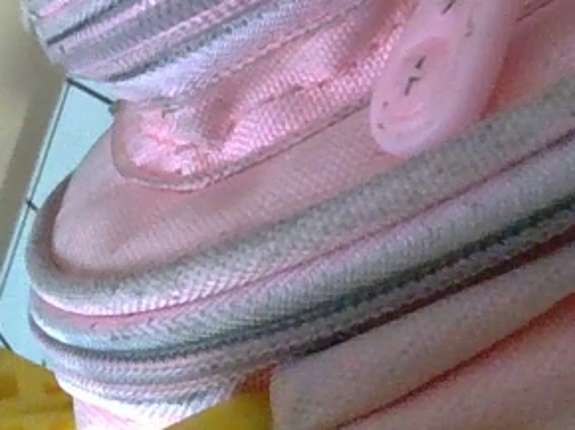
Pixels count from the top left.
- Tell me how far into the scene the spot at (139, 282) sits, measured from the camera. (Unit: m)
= 0.085
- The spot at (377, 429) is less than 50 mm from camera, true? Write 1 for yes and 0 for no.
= 0
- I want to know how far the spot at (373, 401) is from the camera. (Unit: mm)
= 74
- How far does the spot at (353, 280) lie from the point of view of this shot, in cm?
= 7.4
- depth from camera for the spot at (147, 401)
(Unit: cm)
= 8.9
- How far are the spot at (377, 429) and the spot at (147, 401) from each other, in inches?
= 1.1
